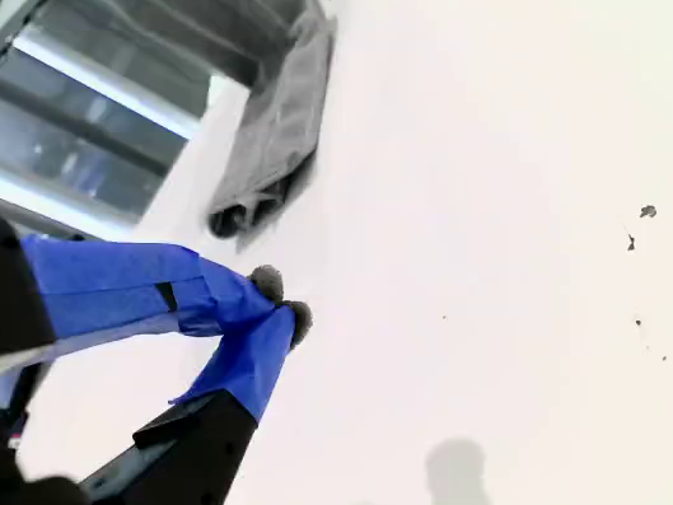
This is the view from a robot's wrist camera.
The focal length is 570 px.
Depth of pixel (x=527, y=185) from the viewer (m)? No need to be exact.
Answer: 0.19
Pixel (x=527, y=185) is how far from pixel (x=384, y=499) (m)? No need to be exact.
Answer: 0.11
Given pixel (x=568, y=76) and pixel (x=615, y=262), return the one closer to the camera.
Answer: pixel (x=615, y=262)
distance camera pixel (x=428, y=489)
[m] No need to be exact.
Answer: 0.17
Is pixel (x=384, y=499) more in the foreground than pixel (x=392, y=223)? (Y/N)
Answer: Y
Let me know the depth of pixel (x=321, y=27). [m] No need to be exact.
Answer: 0.46
